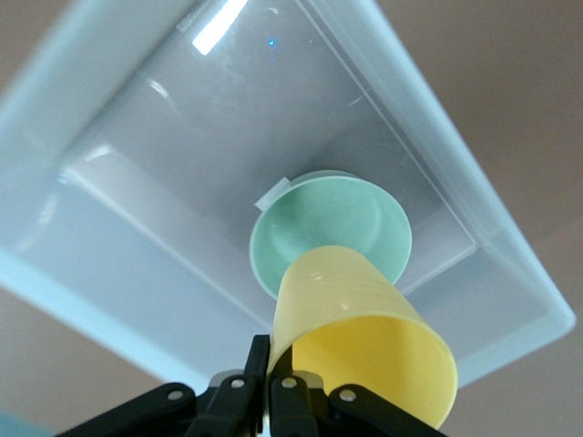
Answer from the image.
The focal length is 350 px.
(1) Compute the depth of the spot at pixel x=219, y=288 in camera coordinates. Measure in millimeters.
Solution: Roughly 333 millimeters.
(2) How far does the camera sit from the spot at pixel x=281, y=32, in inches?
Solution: Roughly 9.1 inches.
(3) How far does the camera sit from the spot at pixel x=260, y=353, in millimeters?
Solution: Roughly 143 millimeters.
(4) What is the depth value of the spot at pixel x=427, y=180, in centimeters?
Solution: Roughly 28.6 centimeters.
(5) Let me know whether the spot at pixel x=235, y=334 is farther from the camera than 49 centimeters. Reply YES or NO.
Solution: NO.
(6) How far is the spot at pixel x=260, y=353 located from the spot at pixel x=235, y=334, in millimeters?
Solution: Roughly 193 millimeters.
